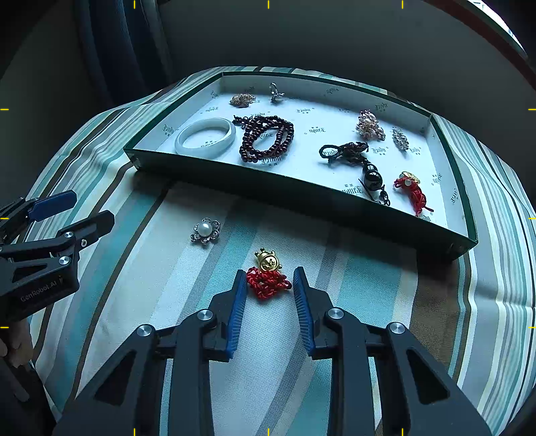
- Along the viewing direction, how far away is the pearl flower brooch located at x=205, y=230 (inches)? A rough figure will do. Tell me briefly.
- Looks like 6 in.
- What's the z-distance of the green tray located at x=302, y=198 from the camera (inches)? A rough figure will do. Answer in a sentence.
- The camera is 5 in from the green tray located at x=302, y=198.
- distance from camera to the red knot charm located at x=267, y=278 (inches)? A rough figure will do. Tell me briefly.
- 5 in.
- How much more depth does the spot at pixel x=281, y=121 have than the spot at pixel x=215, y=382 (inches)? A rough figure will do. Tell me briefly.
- Something like 4 in.
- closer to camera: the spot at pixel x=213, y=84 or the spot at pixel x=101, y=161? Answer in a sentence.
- The spot at pixel x=101, y=161 is closer.
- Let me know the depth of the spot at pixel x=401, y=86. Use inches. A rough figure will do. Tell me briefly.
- About 18 in.
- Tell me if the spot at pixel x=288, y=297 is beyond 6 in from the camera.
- No
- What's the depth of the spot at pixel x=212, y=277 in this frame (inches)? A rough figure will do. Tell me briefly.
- Maybe 5 in.
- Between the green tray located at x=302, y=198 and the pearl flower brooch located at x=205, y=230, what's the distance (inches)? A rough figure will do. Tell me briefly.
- ~3 in
